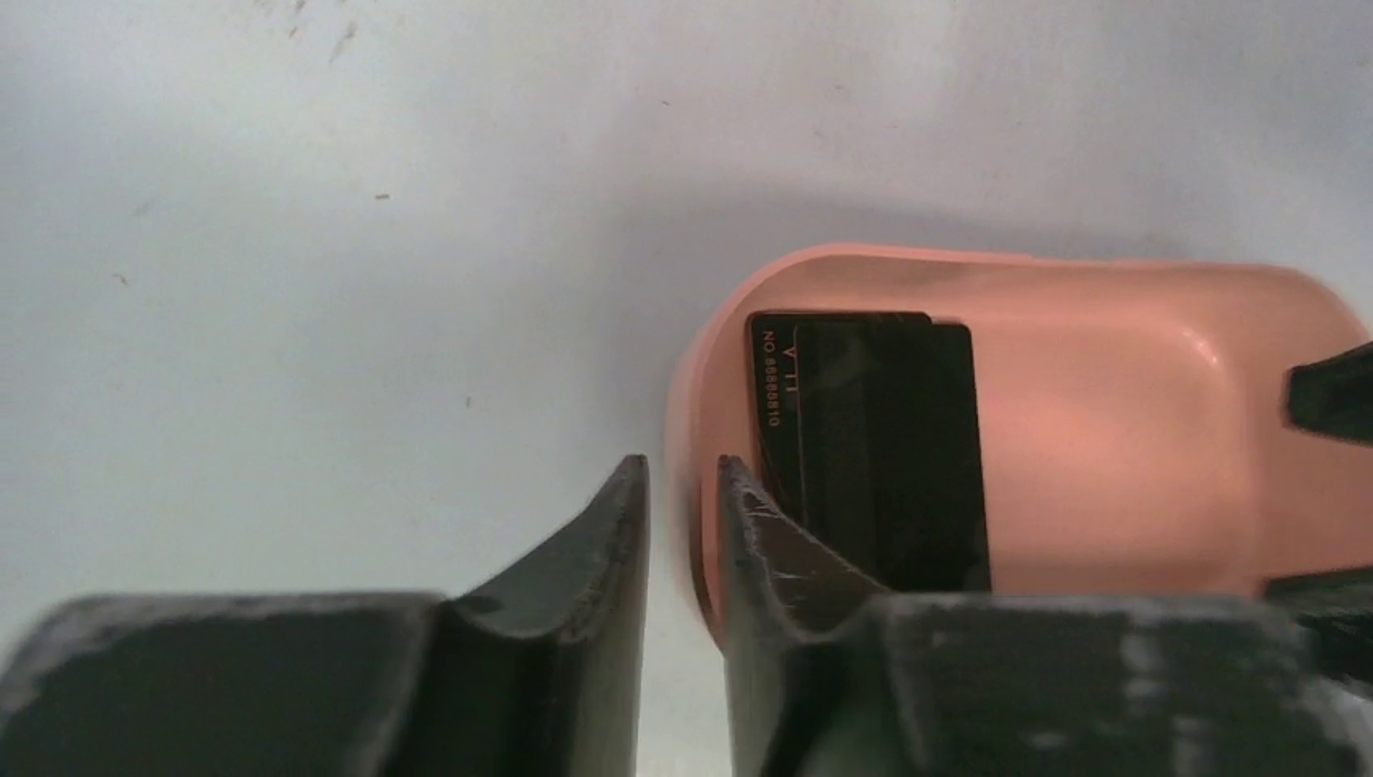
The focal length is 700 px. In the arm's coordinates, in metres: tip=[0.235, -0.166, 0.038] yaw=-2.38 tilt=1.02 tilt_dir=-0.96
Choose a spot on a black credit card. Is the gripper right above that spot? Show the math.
Black credit card: at (875, 444)
Going straight down, the gripper lands at: (656, 474)
Offset right in the image ≈ 0.058 m
Offset up in the image ≈ 0.007 m
Image right, in the arm's axes = (cos(yaw), sin(yaw)) = (cos(-2.38), sin(-2.38)) = (-0.724, -0.690)
Image up, in the arm's axes = (-sin(yaw), cos(yaw)) = (0.690, -0.724)
Move = offset right × image right + offset up × image up = 0.058 × (-0.724, -0.690) + 0.007 × (0.690, -0.724) = (-0.037, -0.045) m
Target = tip + move = (0.235, -0.166) + (-0.037, -0.045) = (0.198, -0.211) m
Length of the move = √((-0.037)² + (-0.045)²) = 0.058 m
Lined up (within 0.02 m)? 0.058 ≥ 0.02, so no
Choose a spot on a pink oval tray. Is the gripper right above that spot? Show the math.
Pink oval tray: at (1134, 437)
Going straight down, the gripper lands at: (656, 474)
Offset right in the image ≈ 0.145 m
Offset up in the image ≈ 0.009 m
Image right, in the arm's axes = (cos(yaw), sin(yaw)) = (cos(-2.38), sin(-2.38)) = (-0.724, -0.690)
Image up, in the arm's axes = (-sin(yaw), cos(yaw)) = (0.690, -0.724)
Move = offset right × image right + offset up × image up = 0.145 × (-0.724, -0.690) + 0.009 × (0.690, -0.724) = (-0.099, -0.107) m
Target = tip + move = (0.235, -0.166) + (-0.099, -0.107) = (0.136, -0.273) m
Length of the move = √((-0.099)² + (-0.107)²) = 0.146 m
Lined up (within 0.02 m)? 0.146 ≥ 0.02, so no
